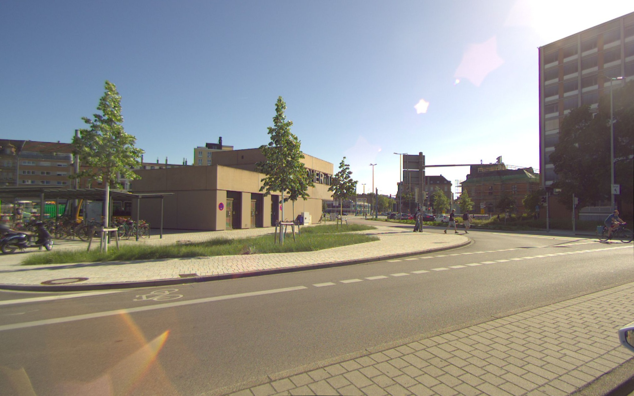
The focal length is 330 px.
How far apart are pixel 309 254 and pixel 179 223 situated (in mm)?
17668

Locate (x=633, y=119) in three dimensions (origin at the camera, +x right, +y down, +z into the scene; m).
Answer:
(36.85, -9.15, 38.11)

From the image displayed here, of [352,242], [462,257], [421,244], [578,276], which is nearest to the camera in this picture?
[578,276]

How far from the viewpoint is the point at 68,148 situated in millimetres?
11036

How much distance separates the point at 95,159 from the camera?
1125 centimetres

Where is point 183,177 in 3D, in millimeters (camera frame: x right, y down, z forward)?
(-10239, -1631, 24464)

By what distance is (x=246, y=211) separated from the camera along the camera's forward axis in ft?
86.2

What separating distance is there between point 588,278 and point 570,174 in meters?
43.6

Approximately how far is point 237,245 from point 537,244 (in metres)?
12.8

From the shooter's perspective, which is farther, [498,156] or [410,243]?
[498,156]

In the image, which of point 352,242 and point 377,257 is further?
point 352,242

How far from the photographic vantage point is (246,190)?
86.9ft

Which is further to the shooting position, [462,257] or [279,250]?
[279,250]

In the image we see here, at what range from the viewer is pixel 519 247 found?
41.6 ft

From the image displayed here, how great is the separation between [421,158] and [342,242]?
14951mm

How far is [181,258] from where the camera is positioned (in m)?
9.79

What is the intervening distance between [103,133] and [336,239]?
962 centimetres

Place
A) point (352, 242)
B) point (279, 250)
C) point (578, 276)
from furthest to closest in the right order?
point (352, 242)
point (279, 250)
point (578, 276)

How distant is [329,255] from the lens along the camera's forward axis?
1014 centimetres

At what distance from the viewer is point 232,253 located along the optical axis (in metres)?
10.8

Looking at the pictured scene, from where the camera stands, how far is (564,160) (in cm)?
4477

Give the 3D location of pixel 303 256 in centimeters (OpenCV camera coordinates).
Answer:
(-47, 165, 998)

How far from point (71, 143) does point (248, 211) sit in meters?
16.1
